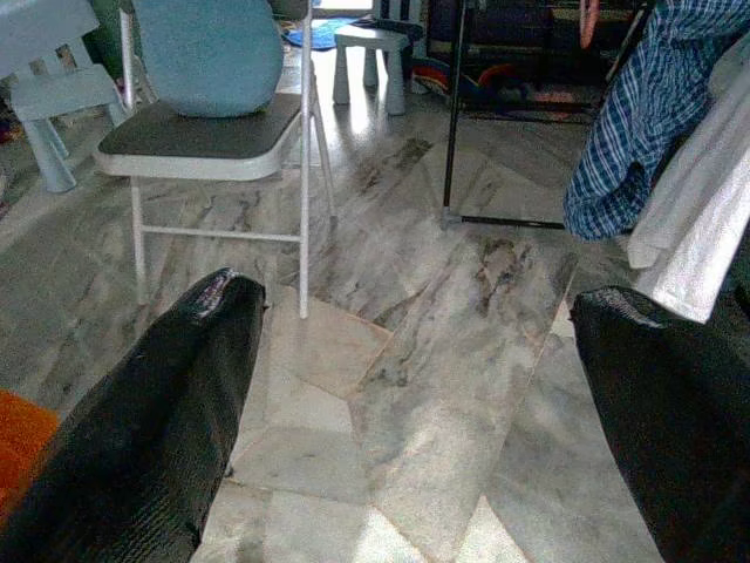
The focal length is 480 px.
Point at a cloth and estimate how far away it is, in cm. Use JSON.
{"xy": [658, 100], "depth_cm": 67.2}
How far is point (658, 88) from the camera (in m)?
0.665
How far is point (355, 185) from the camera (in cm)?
150.7
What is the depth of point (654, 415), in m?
0.074
